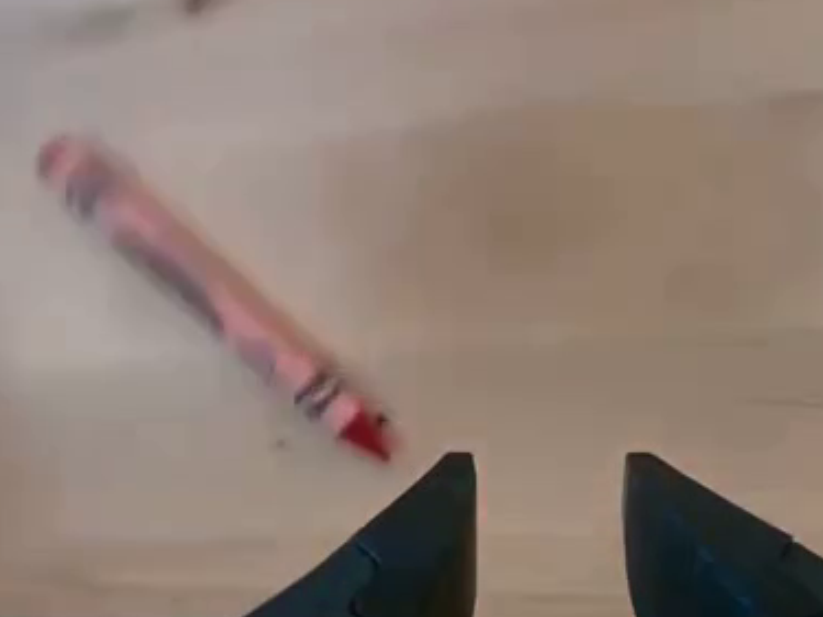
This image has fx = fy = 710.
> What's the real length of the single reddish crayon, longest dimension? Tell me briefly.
It measures roughly 96 mm.
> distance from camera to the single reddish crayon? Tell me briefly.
Roughly 152 mm.
